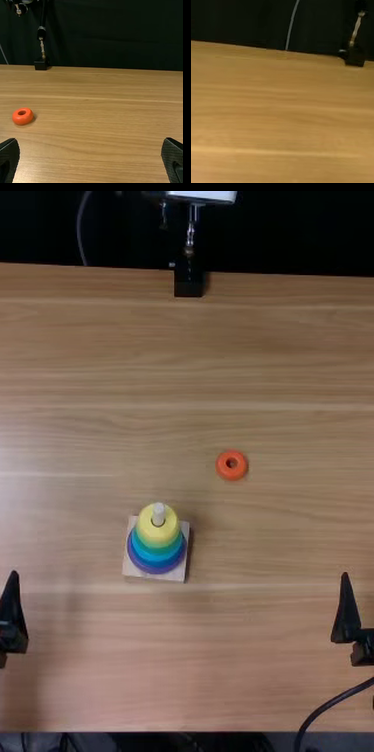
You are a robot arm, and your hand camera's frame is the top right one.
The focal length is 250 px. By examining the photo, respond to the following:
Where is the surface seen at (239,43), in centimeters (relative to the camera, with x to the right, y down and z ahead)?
(-11.9, -13.4, 70.6)

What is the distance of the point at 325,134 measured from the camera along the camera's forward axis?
0.364 metres

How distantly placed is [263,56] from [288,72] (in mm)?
82

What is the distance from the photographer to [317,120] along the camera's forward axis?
1.279 ft

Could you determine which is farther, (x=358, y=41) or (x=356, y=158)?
(x=358, y=41)

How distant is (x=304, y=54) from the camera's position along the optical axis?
0.620 meters

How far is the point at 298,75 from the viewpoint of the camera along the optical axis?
1.684ft

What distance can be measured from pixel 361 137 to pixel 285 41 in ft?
1.371

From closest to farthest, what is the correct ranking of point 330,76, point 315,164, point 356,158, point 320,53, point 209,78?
point 315,164 → point 356,158 → point 209,78 → point 330,76 → point 320,53

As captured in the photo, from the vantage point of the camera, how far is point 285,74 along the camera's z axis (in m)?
0.509

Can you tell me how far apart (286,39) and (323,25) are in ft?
0.347

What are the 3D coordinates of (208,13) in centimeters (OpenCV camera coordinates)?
(-19.2, -20.1, 65.6)

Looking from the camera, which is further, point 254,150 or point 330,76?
point 330,76

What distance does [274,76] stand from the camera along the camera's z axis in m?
0.493

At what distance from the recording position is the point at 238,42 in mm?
705

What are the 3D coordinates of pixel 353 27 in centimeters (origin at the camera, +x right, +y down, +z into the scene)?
(17.7, -15.9, 63.4)

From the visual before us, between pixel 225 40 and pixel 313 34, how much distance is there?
24.4 cm

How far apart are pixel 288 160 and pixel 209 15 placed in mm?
494

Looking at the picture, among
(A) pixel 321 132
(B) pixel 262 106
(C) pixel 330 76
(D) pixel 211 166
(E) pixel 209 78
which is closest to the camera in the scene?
(D) pixel 211 166

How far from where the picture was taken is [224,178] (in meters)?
0.265

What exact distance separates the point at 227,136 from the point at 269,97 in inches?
4.83

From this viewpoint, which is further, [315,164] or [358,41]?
[358,41]

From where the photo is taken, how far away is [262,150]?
31.3 cm
